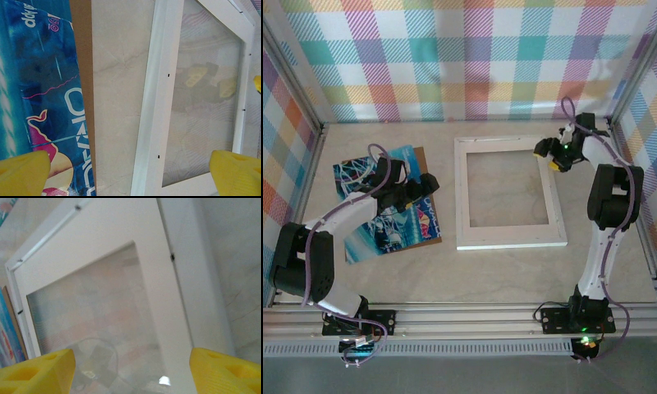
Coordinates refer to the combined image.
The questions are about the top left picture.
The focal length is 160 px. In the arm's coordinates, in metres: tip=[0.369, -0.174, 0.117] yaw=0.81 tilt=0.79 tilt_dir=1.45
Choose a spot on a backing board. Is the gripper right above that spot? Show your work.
Backing board: pixel (81, 61)
Spot straight below the gripper: (72, 132)
Offset right in the image ≈ 0.011 m
Offset up in the image ≈ 0.074 m
Image right, in the arm's axes = (cos(yaw), sin(yaw)) = (cos(0.81), sin(0.81)) = (0.689, 0.724)
Image up, in the arm's axes = (-sin(yaw), cos(yaw)) = (-0.724, 0.689)
Move = offset right · image right + offset up · image up = 0.011 · (0.689, 0.724) + 0.074 · (-0.724, 0.689) = (-0.046, 0.059) m
Target = tip + move = (0.369, -0.174) + (-0.046, 0.059) = (0.323, -0.115) m
Length of the move = √((-0.046)² + 0.059²) = 0.075 m
Lined up (within 0.02 m)? 0.075 ≥ 0.02, so no
